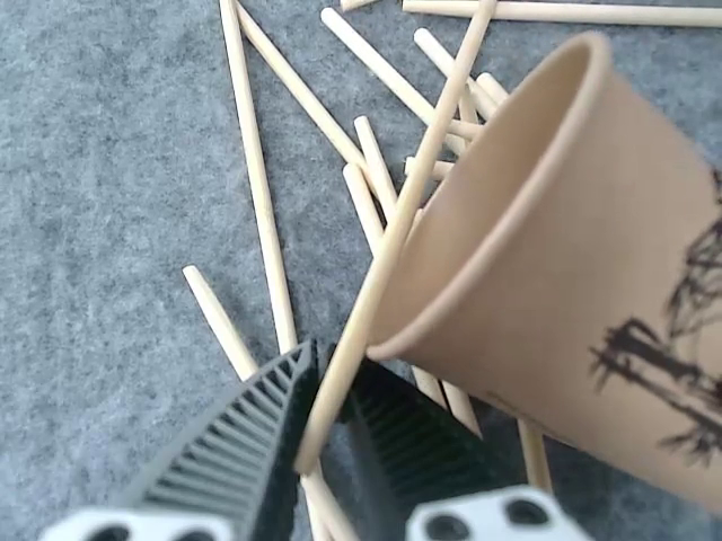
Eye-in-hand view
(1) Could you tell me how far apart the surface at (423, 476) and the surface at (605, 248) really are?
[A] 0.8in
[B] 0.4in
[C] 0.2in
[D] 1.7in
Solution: [D] 1.7in
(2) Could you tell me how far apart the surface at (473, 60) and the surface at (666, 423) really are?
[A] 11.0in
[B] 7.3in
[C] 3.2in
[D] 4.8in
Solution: [D] 4.8in
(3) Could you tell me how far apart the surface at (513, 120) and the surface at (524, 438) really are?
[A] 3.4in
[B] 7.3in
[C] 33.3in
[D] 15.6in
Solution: [A] 3.4in
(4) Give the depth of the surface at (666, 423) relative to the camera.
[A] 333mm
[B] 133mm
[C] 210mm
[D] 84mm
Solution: [D] 84mm
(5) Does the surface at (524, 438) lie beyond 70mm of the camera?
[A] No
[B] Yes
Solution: [B] Yes
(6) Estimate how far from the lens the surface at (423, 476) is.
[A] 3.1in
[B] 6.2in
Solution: [A] 3.1in
